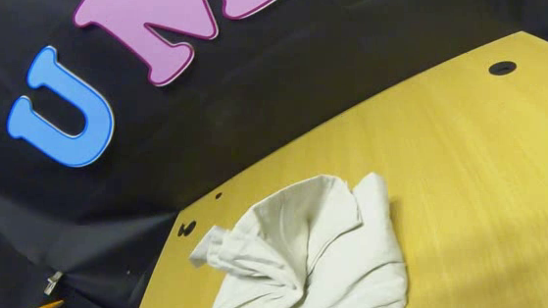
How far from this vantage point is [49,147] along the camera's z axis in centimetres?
70.7

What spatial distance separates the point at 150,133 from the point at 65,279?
3.053 ft

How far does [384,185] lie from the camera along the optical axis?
1.144 feet

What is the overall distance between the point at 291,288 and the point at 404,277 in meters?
0.133

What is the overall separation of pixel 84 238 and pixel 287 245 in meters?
1.006

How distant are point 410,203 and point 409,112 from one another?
25.9 cm

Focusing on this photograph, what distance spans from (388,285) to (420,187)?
6.96 inches

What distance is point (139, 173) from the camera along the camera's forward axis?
83.1cm

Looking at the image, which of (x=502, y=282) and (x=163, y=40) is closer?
(x=502, y=282)

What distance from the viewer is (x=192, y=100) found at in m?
0.681

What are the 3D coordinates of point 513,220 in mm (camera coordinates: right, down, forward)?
(245, 66, 248)

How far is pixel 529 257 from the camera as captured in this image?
0.204 metres

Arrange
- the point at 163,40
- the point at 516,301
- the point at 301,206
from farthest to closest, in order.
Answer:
1. the point at 163,40
2. the point at 301,206
3. the point at 516,301

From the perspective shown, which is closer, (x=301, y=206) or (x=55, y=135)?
(x=301, y=206)

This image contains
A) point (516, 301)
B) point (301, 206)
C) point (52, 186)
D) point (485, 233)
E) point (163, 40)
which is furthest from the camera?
point (52, 186)

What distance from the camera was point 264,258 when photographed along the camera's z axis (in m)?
0.337

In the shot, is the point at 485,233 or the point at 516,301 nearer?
the point at 516,301

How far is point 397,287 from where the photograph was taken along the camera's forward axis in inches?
10.38

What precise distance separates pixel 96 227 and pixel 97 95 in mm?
624

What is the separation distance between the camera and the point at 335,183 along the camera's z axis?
37.6 centimetres

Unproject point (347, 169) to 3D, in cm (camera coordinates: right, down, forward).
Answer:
(13.1, 2.9, 55.2)

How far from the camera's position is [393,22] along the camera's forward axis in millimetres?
556

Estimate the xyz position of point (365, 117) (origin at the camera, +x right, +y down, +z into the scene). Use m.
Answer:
(0.196, -0.096, 0.665)
